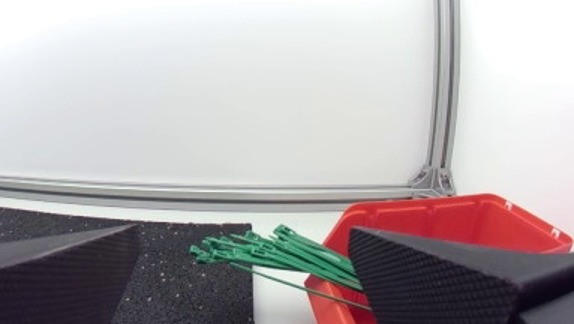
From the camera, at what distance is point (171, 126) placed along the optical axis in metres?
0.602

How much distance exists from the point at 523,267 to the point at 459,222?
33.8 centimetres

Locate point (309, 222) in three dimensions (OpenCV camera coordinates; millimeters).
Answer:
(40, 104, 581)

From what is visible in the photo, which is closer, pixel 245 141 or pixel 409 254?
pixel 409 254

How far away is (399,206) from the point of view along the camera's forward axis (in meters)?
0.333

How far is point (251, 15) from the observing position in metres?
0.566

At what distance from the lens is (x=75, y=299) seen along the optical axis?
0.198ft

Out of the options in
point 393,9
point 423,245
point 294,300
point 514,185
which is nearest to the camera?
point 423,245

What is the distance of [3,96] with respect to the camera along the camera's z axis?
0.538 meters

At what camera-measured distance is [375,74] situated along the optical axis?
2.024 ft

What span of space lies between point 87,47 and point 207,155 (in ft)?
1.043

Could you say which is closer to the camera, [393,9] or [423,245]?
[423,245]

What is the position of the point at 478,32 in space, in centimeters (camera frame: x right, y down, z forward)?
(34.6, -22.1, 50.4)

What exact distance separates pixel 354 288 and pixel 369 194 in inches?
14.04

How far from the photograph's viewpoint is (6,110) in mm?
547

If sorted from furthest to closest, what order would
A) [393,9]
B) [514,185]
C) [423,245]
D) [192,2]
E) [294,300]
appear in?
[393,9] > [192,2] > [514,185] > [294,300] > [423,245]

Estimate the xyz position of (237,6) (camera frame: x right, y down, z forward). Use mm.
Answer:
(-84, -276, 559)

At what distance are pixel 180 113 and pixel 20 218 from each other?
35.5cm

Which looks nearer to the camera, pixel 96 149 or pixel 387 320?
pixel 387 320

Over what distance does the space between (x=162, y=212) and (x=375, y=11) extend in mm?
542

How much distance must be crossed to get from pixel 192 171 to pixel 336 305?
442 millimetres

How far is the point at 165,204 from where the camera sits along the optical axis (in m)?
0.593

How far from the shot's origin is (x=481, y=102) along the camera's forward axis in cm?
52.1
